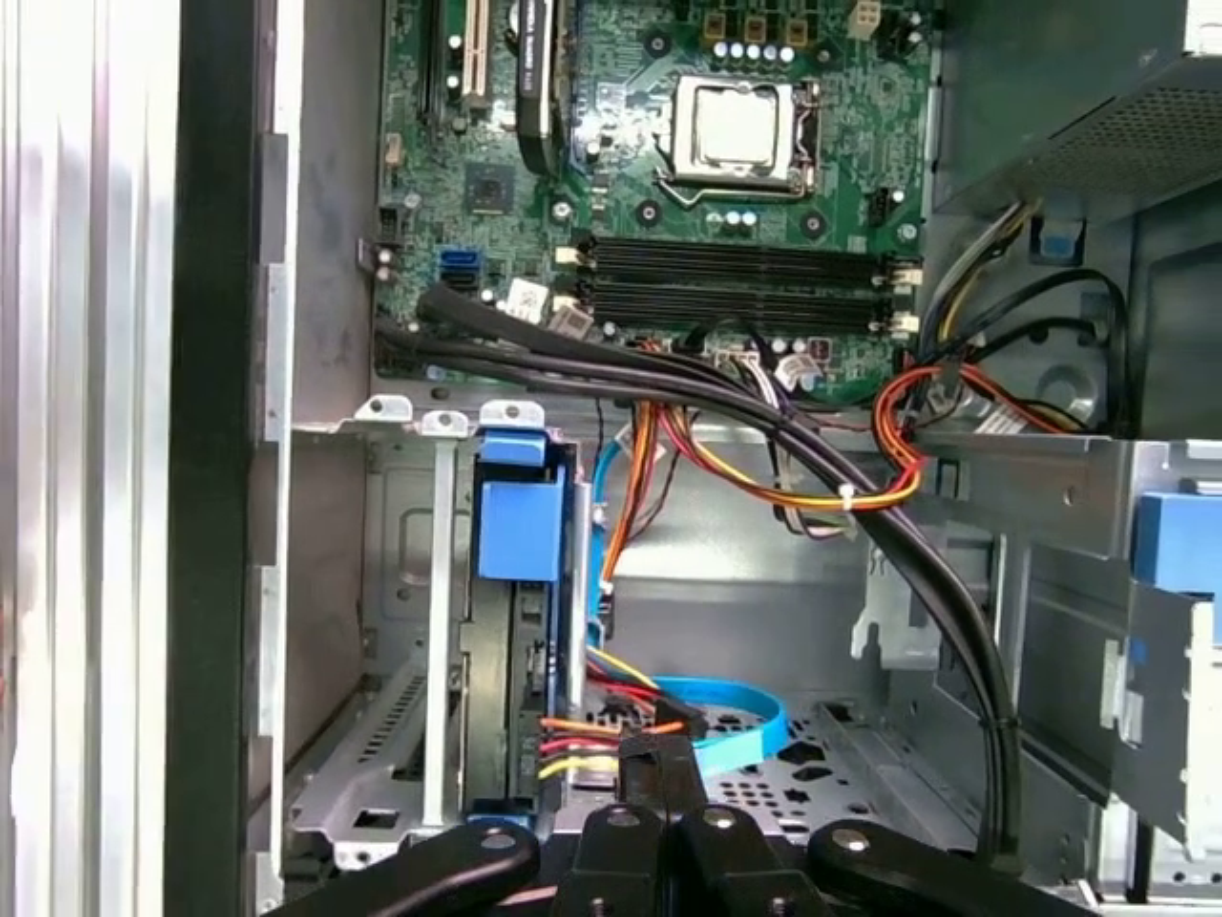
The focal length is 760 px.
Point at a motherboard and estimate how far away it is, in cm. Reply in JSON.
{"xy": [690, 172], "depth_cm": 33.6}
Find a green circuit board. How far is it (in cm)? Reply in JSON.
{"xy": [631, 46], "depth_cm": 33.7}
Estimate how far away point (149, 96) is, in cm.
34.6
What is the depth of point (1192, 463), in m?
0.20
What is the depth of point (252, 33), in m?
0.18
